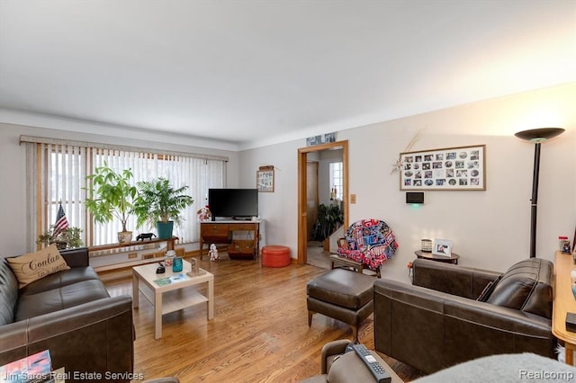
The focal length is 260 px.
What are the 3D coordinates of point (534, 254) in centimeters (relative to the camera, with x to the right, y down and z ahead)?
(230, 59, 247)

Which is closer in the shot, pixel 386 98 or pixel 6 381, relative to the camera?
pixel 6 381

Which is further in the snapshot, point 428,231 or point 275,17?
point 428,231

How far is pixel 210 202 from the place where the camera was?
5.18 m

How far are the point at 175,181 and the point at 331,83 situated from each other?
3677 mm

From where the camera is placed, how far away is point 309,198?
6703 mm

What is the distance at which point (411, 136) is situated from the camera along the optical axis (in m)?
3.38

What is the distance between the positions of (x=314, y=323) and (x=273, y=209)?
9.81 ft

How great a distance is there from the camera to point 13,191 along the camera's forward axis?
357 centimetres

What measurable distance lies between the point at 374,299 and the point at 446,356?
19.1 inches

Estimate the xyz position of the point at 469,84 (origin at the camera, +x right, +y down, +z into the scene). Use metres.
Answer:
(1.86, -1.09, 2.70)

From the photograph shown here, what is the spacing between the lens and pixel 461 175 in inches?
118

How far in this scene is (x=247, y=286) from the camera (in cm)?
357

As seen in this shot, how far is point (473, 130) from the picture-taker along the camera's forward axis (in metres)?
2.91

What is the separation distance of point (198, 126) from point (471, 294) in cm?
424

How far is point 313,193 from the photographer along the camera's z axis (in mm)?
6812

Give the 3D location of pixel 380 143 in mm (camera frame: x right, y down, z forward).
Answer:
(1290, -673, 3688)

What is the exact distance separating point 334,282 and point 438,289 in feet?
2.95

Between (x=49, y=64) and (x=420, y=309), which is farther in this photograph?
(x=49, y=64)

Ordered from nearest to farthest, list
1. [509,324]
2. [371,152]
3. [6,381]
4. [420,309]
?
1. [6,381]
2. [509,324]
3. [420,309]
4. [371,152]

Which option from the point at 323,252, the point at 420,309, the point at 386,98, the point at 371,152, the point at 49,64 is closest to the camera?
the point at 420,309

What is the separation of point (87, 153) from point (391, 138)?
15.0 ft

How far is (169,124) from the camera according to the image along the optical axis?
4.29 meters
